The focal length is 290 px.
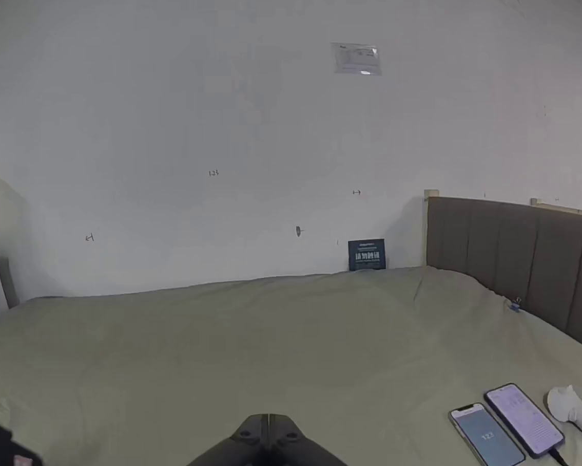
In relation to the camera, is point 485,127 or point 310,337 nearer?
point 310,337

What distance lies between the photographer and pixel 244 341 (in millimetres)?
644

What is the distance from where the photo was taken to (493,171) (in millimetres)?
1333

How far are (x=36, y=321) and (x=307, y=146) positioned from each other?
130.6 cm

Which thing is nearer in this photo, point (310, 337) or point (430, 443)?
point (430, 443)

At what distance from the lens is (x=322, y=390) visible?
17.85 inches

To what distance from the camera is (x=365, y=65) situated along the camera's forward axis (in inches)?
47.70

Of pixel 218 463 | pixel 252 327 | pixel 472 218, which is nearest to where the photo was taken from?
pixel 218 463

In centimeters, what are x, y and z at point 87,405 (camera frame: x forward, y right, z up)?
(38.4, -38.1, -30.3)

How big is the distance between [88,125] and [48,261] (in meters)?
0.70

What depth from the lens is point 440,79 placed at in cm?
125.1

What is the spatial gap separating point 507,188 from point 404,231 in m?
0.73

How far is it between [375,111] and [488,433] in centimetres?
126.4

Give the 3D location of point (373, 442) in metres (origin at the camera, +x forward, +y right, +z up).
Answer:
(0.330, 0.124, -0.289)

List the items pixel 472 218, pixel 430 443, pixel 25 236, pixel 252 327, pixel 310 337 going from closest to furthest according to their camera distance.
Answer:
pixel 430 443
pixel 310 337
pixel 252 327
pixel 472 218
pixel 25 236

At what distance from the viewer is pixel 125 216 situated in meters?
1.17

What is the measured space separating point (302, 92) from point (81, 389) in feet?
4.24

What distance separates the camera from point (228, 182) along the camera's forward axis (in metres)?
1.21

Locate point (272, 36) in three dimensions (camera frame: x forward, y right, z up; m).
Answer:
(1.157, -0.068, 0.903)

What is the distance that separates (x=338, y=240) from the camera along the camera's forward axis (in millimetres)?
1285

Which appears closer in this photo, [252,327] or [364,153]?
[252,327]

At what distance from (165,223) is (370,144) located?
95.9 centimetres

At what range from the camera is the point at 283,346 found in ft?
2.02
